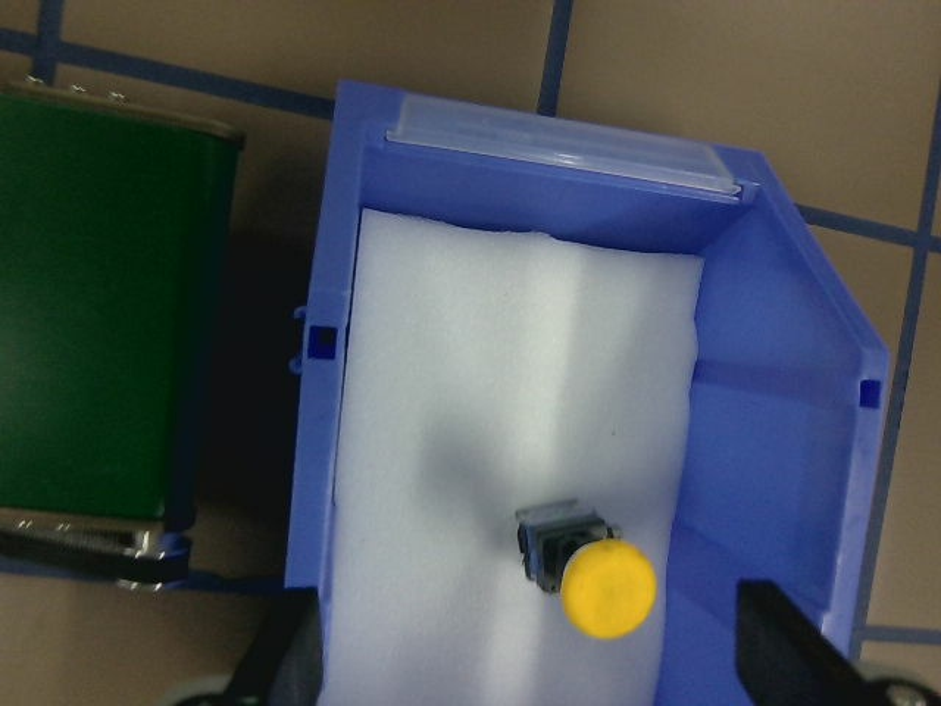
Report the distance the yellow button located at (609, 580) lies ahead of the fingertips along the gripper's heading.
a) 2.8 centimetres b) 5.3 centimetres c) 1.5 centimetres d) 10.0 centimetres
d

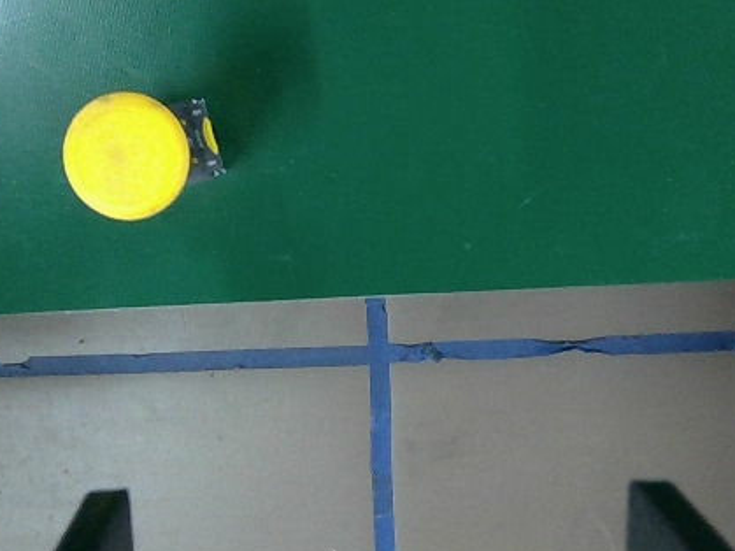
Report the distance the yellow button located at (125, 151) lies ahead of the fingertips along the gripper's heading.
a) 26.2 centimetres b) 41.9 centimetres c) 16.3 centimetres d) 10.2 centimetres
d

